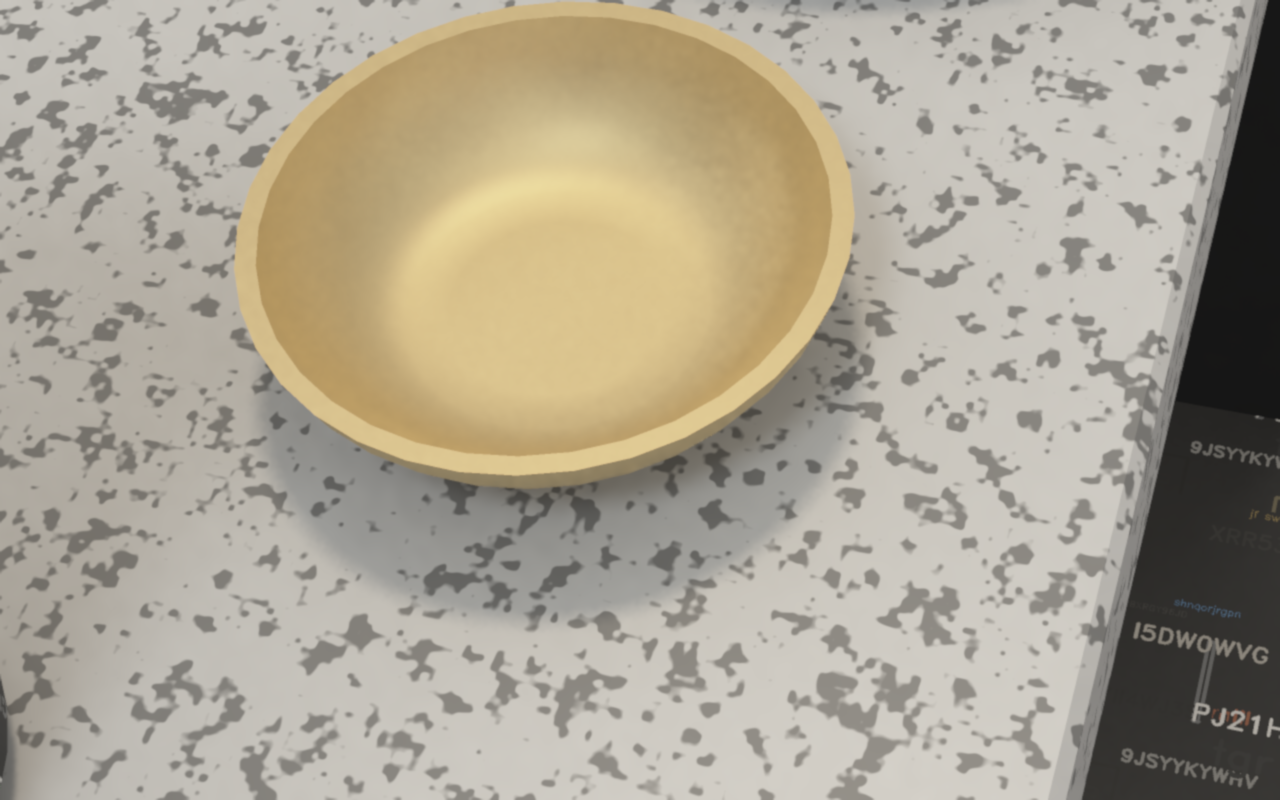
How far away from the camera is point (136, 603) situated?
14.13 inches

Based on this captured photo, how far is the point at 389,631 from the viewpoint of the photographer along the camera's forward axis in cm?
35.2

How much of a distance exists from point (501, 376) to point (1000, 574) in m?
0.075

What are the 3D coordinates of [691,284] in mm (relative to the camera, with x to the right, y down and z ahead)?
(7, -16, 378)

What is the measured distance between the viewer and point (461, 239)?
0.388 meters

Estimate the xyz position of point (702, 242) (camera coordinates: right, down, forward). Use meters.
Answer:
(0.009, -0.023, 0.382)

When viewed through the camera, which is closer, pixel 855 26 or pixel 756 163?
pixel 756 163

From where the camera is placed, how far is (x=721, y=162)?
1.262 ft

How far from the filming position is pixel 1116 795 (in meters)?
1.169

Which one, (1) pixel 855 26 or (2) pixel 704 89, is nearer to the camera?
(2) pixel 704 89

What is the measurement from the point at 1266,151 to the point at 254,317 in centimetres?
85.3

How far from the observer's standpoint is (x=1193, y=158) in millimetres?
389

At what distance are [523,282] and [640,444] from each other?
0.167 ft

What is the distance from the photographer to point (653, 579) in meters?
0.353

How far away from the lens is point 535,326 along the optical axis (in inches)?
14.82

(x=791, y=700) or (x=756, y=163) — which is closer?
(x=791, y=700)

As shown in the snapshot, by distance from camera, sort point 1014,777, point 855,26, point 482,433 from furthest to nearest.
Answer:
point 855,26
point 482,433
point 1014,777

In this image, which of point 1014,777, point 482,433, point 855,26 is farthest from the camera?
point 855,26

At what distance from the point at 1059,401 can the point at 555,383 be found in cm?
7.0

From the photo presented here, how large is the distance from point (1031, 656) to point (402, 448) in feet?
0.280

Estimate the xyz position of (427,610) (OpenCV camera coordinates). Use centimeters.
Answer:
(-2.8, 2.8, 35.4)

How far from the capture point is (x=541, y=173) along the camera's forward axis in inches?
15.46

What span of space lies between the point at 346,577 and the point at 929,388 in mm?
84
